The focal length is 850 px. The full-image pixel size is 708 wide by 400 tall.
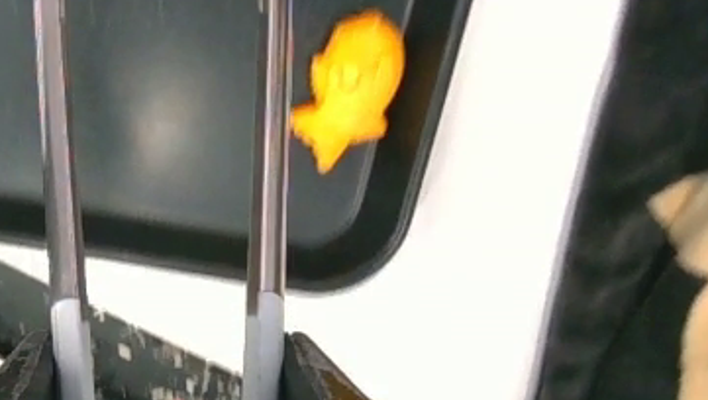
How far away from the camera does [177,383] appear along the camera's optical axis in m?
0.390

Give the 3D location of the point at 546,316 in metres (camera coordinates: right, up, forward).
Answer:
(0.088, -0.056, 0.424)

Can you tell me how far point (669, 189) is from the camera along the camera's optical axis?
40.4 centimetres

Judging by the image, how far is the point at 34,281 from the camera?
0.357 metres

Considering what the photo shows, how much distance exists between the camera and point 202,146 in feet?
1.157

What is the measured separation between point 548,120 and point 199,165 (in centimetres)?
15.7

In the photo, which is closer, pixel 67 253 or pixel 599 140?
pixel 67 253

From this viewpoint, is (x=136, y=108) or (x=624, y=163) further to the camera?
(x=624, y=163)

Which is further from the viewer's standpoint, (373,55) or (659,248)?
(659,248)

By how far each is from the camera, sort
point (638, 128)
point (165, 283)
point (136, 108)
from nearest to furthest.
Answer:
point (136, 108)
point (165, 283)
point (638, 128)

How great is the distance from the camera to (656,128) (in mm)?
395

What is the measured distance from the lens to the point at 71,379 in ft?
0.395

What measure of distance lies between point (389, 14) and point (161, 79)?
9.8 cm

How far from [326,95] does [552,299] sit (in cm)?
15.3

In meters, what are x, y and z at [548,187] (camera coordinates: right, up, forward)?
(0.085, 0.005, 0.409)

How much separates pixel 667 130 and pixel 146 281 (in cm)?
23.2

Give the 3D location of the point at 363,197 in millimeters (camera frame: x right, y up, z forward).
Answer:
(3, 1, 378)

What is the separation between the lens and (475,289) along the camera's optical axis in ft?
1.344

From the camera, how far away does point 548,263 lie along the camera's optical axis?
0.418 metres

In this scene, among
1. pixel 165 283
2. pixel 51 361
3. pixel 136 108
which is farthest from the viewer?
pixel 165 283

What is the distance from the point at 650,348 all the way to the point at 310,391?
0.301 m

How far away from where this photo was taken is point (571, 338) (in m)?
0.412

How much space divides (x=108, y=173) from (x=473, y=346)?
0.626 ft
